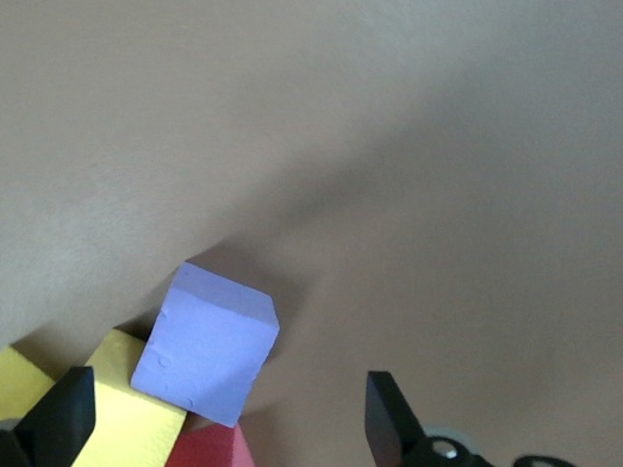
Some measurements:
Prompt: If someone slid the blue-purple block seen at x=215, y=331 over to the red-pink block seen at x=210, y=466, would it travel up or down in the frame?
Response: Down

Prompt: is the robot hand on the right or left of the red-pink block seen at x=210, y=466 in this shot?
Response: Right

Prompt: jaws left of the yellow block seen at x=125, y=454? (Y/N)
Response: N

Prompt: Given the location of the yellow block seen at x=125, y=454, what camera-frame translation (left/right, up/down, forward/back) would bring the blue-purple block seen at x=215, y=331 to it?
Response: 4.7cm left, 6.4cm down and 0.2cm forward

